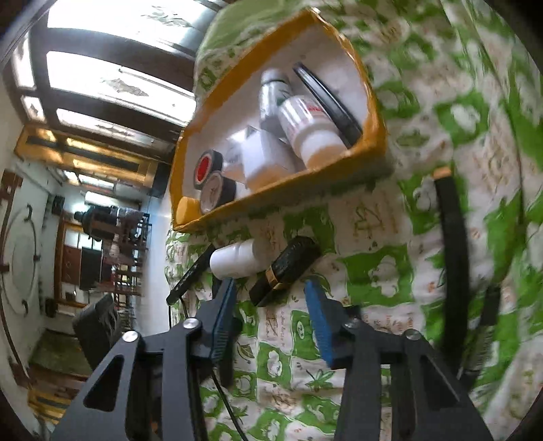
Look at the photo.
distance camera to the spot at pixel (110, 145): 198.6 centimeters
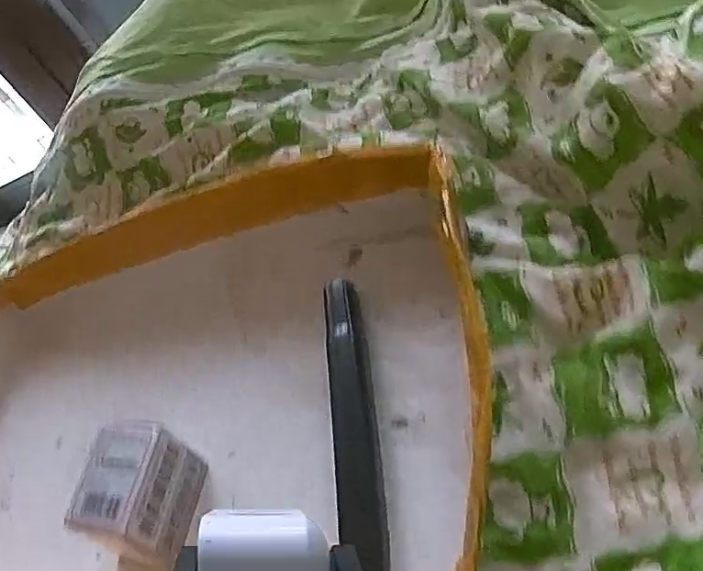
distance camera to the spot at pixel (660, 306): 18.1 centimeters
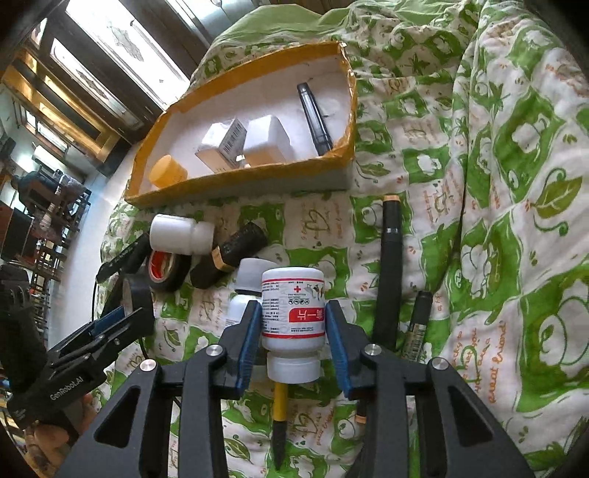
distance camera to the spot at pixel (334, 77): 20.9 centimeters
